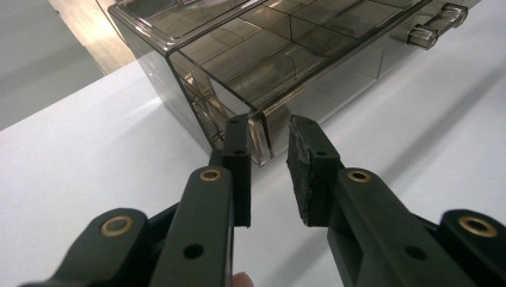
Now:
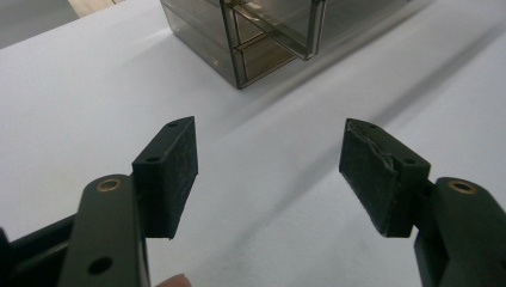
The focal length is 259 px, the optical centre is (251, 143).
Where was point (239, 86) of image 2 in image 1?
hidden
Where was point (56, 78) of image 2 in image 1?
[50, 161]
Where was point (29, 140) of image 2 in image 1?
[17, 237]
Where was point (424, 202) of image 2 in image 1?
on the gripper
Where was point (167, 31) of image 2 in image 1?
[157, 101]
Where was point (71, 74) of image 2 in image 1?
[64, 156]
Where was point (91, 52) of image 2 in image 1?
[85, 128]
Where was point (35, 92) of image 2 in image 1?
[29, 179]
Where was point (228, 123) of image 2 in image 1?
hidden
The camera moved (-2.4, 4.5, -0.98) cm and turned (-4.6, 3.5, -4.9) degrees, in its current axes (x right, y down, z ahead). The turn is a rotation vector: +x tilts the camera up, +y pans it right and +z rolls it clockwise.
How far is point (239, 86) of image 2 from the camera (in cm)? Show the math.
In image 1: hidden, so can't triangulate
Estimated depth ≈ 21.2 cm
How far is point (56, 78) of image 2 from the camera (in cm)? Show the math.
In image 1: (50, 161)
Lens distortion: small
Corrected for the turn = (50, 161) rotated by (4.6, -3.5, 4.9) degrees = (23, 122)
Parallax in y = 122 − 78 = 44 px
Pixels from centre = 122 − 143 = -21 px
Depth = (focal length × move down − pixels from centre × move ahead) ÷ parallax = (259 × 4.5 − (-21) × (-0.98)) ÷ 44 = (1165.5 − 20.58) ÷ 44 = 1144.92 ÷ 44 = 26.0 cm
